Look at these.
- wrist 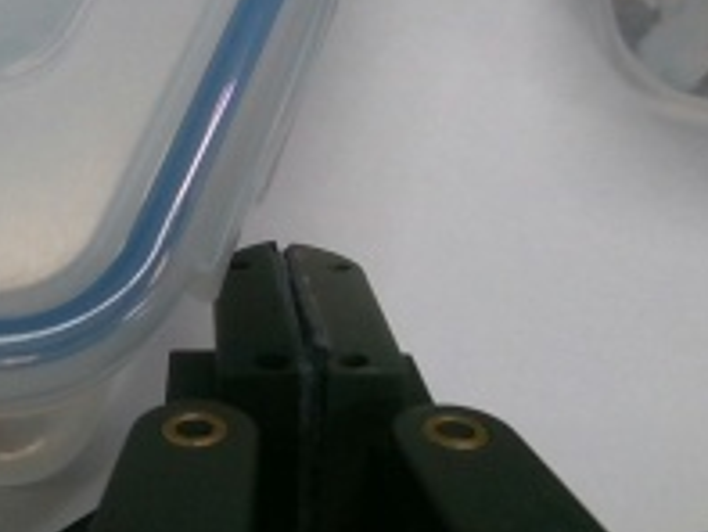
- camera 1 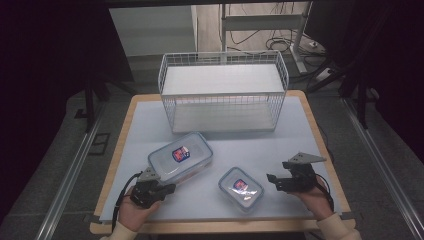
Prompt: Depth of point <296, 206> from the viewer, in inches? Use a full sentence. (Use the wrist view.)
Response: From where the picture was taken, point <296, 206> is about 6.3 inches away.

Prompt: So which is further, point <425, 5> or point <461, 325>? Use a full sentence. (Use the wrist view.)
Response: Of the two, point <425, 5> and point <461, 325>, the farther is point <425, 5>.

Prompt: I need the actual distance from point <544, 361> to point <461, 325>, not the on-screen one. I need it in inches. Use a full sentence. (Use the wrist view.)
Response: The real-world distance between point <544, 361> and point <461, 325> is approximately 0.7 inches.

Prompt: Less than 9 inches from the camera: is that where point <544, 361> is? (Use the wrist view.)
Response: Yep.

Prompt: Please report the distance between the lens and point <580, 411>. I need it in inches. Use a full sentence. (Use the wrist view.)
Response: In camera coordinates, point <580, 411> has a depth of 6.4 inches.

